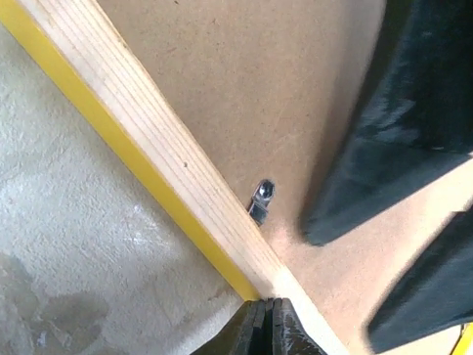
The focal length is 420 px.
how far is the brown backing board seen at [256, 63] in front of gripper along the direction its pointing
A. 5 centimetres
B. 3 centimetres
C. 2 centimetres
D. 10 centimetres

A. 5 centimetres

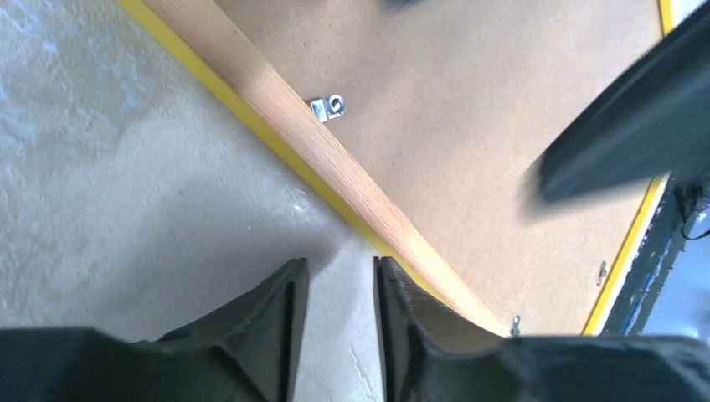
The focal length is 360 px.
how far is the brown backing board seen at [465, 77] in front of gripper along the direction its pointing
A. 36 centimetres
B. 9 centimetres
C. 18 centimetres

B. 9 centimetres

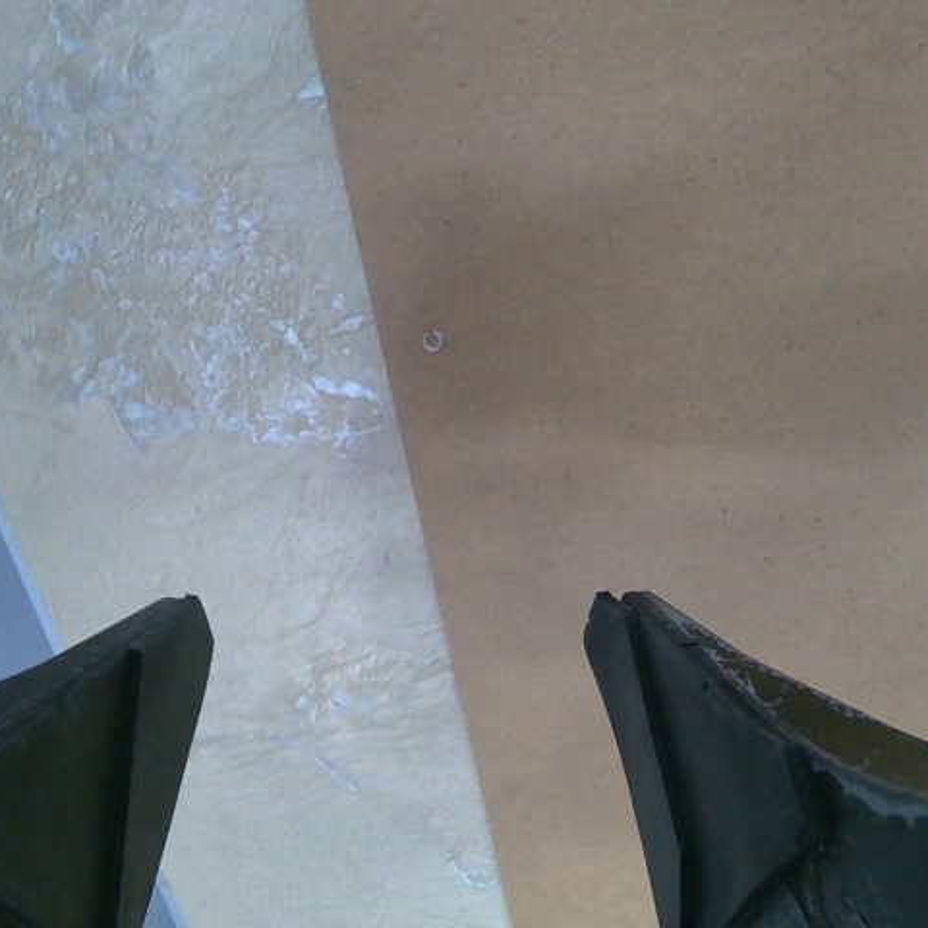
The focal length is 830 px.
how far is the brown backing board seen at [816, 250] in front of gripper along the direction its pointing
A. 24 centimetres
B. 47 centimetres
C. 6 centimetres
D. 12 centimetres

C. 6 centimetres

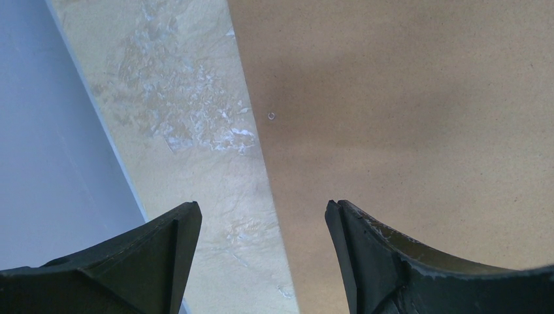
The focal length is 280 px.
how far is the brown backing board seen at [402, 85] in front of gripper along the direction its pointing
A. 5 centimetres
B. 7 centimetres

B. 7 centimetres

